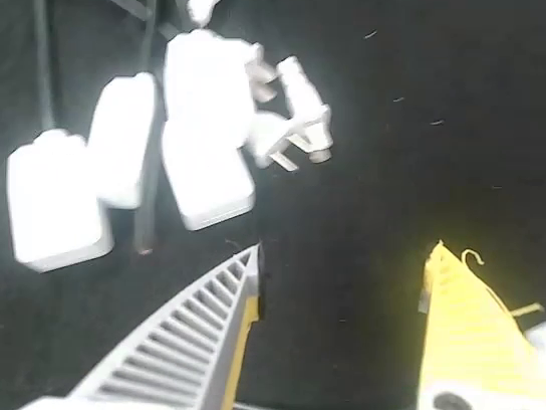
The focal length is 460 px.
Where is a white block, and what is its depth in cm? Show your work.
Position in the image: (56, 214)
Opposite edges: (34, 143), (69, 265)
Span in pixels = √((69 − 34)² + (265 − 143)²) = 127 px
Actual span ≈ 5.2 cm
Distance = focal length × actual span ÷ span in pixels = 460 × 5.2 ÷ 127 = 18.8 cm
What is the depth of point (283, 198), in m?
0.216
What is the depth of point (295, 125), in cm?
21.3
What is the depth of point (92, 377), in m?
0.079
